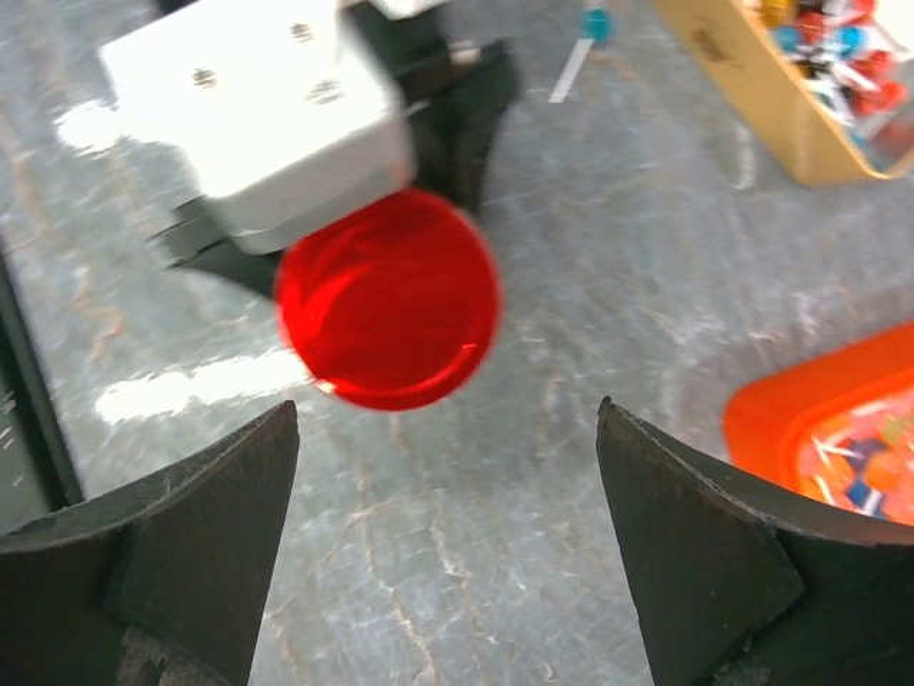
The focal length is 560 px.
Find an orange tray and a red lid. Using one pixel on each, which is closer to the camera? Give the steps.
Orange tray: pixel (849, 410), depth ≈ 26.2 cm
Red lid: pixel (389, 296), depth ≈ 15.4 cm
Depths: 15.4 < 26.2
Closer: red lid
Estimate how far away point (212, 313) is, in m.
0.280
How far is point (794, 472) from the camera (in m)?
0.267
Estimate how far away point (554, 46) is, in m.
0.271
